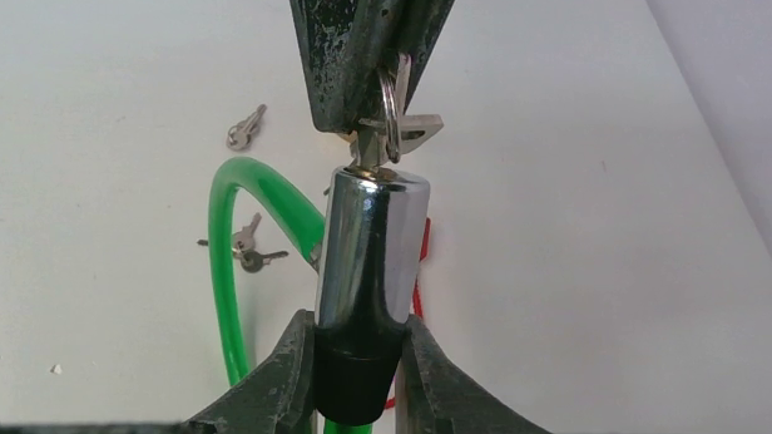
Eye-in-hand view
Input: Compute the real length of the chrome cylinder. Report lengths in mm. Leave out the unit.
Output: 58
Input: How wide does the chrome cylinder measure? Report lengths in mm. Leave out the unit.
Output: 20
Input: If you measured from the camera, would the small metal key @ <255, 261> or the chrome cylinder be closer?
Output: chrome cylinder
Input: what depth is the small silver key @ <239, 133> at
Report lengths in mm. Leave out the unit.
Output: 384
